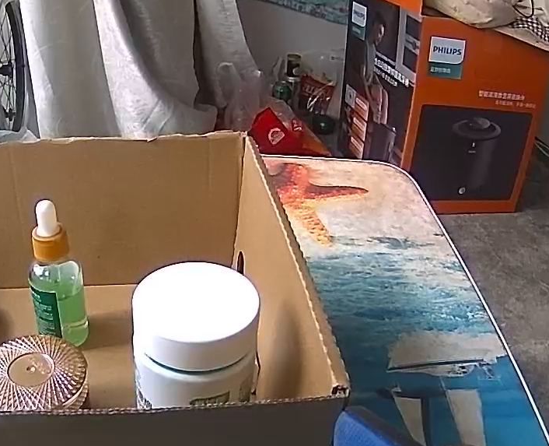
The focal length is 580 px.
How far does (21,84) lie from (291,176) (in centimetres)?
128.6

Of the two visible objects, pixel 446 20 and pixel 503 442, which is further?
pixel 446 20

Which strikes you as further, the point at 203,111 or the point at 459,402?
the point at 203,111

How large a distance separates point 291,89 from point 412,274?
1.57 meters

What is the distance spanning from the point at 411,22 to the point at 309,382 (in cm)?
130.3

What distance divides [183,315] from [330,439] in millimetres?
77

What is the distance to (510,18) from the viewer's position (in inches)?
52.67

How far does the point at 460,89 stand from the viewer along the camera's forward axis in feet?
4.70

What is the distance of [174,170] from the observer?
0.39 meters

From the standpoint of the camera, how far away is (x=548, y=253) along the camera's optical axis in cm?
153.4

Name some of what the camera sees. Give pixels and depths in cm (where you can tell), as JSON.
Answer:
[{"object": "green dropper bottle", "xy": [56, 287], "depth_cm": 33.4}, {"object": "white-capped jar", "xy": [194, 338], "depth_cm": 22.3}, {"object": "blue printed table", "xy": [396, 283], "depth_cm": 47.6}, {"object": "ribbed glass lid", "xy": [31, 374]}]

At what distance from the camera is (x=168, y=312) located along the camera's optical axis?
235 millimetres

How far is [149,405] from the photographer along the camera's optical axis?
24.5cm

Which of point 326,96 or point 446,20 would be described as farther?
point 326,96

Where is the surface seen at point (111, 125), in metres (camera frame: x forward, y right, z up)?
(1.447, -0.408, 0.253)

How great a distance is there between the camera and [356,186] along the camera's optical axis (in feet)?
2.01

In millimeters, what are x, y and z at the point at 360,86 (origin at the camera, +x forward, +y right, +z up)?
(1713, 265, 404)

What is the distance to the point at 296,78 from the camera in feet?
6.77
